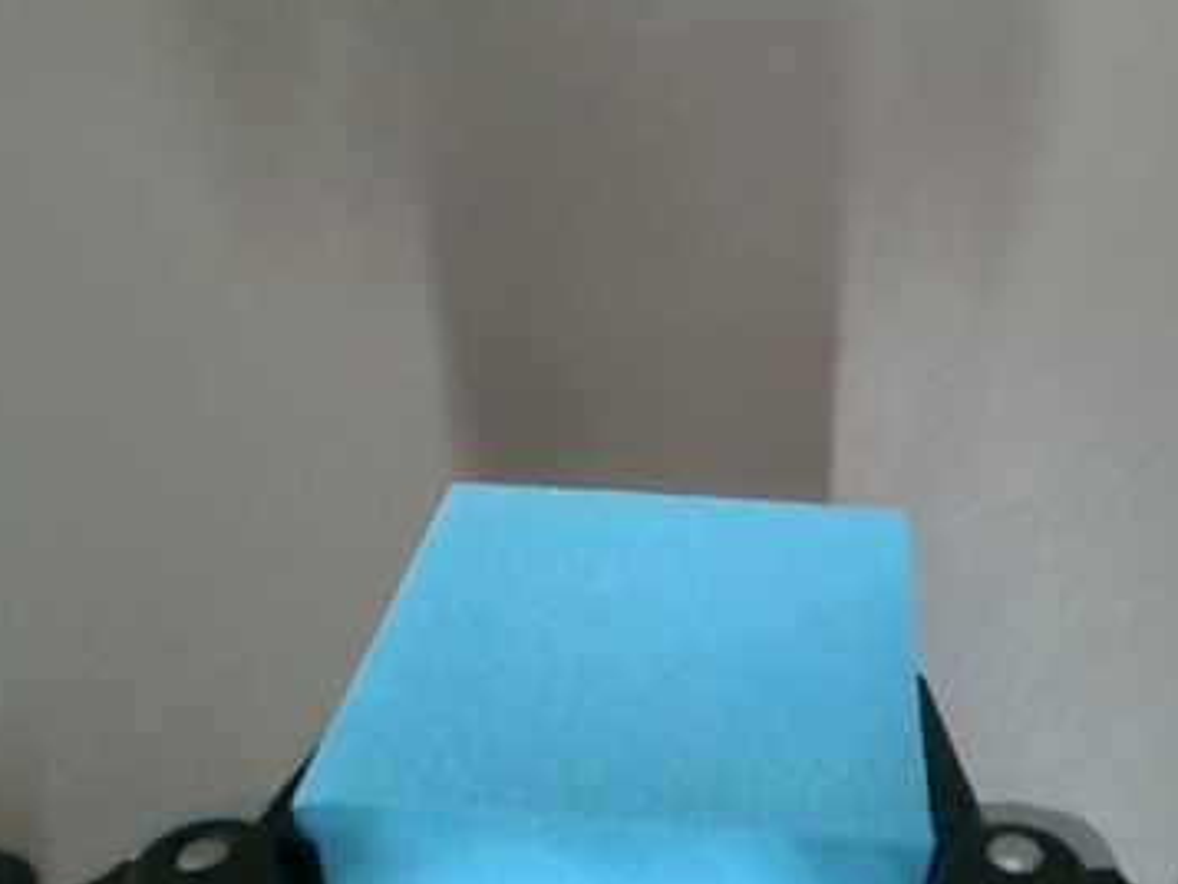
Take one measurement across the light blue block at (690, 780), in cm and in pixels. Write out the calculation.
Actual size ≈ 5.7 cm
Edges: (305, 780), (925, 780)
Apparent size = 925 - 305 = 620 px
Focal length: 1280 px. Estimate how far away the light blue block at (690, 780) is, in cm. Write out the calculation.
Distance = focal length · actual size / apparent size = 1280 · 5.7 / 620 = 11.8 cm
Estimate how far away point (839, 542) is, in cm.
15.4
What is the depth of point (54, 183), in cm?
22.7
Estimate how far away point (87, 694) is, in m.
0.250
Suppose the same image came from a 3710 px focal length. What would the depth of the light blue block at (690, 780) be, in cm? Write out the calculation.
Distance = focal length · actual size / apparent size = 3710 · 5.7 / 620 = 34.1 cm
